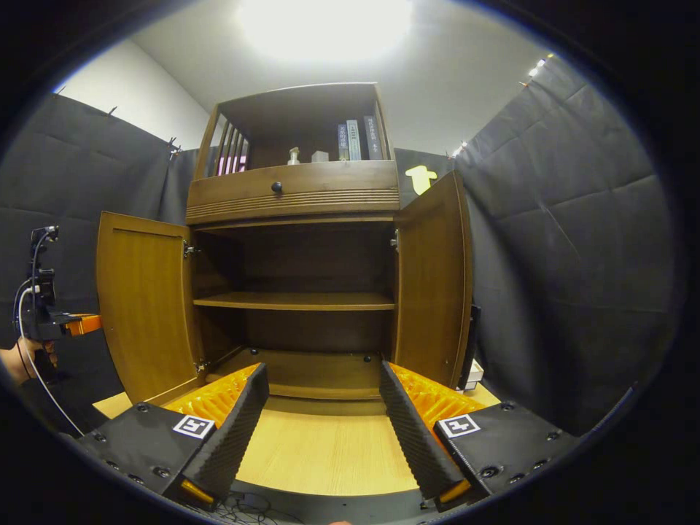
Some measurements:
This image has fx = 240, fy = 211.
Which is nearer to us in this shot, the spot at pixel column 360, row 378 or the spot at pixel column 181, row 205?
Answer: The spot at pixel column 360, row 378.
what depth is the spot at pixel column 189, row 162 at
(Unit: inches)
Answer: Around 40 inches.
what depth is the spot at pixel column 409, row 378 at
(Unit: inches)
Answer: Around 5 inches.
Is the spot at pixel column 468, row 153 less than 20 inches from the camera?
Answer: No.
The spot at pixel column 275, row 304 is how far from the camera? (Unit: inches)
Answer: Around 21 inches.
